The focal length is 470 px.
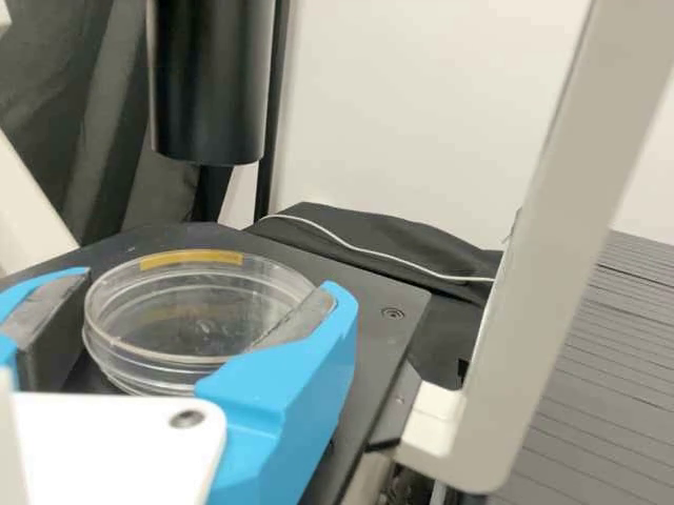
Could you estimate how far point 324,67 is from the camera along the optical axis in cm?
76.6

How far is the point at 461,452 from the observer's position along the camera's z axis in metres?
0.148

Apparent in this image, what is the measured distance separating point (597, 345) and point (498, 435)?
212mm

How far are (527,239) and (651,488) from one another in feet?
0.525

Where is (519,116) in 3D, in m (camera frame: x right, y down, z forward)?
(0.263, -0.195, 0.686)

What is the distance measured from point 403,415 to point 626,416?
0.156 metres

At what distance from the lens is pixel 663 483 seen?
20.6 centimetres

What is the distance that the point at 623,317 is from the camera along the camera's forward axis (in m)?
0.364

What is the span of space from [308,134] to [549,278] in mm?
729

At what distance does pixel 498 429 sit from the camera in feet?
0.461

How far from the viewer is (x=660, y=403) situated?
26.4cm

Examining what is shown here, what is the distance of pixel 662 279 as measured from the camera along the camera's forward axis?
1.516 ft

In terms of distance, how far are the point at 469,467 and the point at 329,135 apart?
0.705 metres

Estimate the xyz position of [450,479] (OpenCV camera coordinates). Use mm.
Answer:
(36, 73, 153)

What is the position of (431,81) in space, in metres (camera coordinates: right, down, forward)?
(0.142, -0.256, 0.716)

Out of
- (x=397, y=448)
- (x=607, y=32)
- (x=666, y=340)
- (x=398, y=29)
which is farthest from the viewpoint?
(x=398, y=29)

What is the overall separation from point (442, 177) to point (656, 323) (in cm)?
43.1

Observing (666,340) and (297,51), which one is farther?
(297,51)

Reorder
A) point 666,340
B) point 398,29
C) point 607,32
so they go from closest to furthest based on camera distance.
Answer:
1. point 607,32
2. point 666,340
3. point 398,29

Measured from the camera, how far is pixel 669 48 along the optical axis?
98 mm

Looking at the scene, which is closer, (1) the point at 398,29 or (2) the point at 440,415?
(2) the point at 440,415

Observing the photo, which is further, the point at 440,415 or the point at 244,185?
the point at 244,185

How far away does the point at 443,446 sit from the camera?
0.505ft
